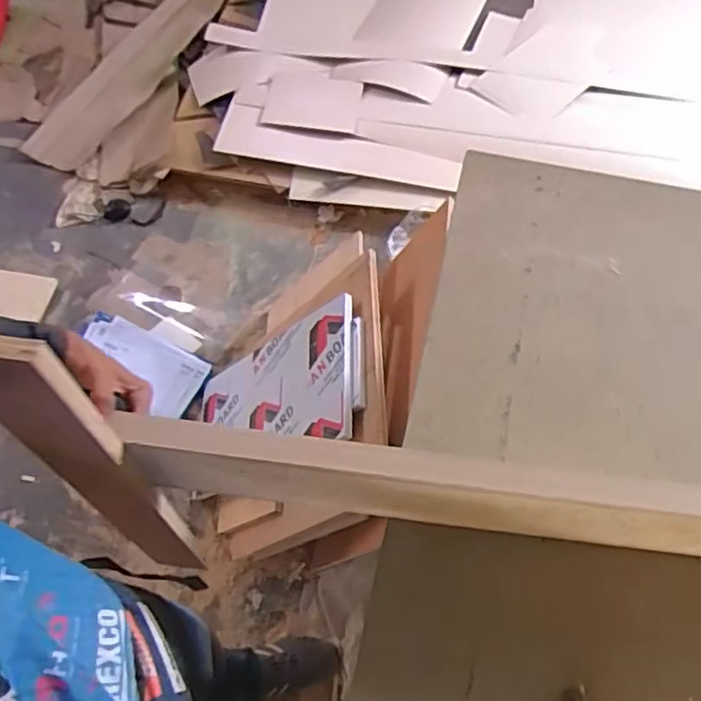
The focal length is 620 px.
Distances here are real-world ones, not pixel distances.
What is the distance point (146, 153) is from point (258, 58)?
438 millimetres

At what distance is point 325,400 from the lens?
3.930 ft

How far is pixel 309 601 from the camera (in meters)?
1.322

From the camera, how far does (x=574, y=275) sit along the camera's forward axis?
79.6cm

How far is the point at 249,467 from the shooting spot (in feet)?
1.917

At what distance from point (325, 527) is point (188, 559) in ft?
1.305

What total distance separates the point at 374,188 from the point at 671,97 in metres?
0.970

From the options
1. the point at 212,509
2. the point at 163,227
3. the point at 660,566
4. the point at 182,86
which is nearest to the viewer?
the point at 660,566

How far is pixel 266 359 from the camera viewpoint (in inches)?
55.09

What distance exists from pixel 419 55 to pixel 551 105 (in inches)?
16.90

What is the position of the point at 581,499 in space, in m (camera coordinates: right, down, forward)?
(0.213, 0.138, 0.545)

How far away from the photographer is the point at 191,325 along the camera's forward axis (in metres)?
1.727

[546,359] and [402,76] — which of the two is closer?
[546,359]

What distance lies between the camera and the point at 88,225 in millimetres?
1819

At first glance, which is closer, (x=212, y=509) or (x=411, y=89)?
(x=212, y=509)

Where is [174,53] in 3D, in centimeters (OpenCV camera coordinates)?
(-56.4, -95.7, 217.0)

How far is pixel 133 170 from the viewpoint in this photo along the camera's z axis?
1888 millimetres

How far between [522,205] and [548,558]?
0.472 meters

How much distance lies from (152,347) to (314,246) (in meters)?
0.517

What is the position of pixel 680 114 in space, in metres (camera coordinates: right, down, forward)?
(1.011, -0.718, 1.874)

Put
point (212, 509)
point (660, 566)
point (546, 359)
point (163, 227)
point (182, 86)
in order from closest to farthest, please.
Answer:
1. point (660, 566)
2. point (546, 359)
3. point (212, 509)
4. point (163, 227)
5. point (182, 86)

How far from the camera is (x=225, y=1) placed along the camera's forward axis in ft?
7.534
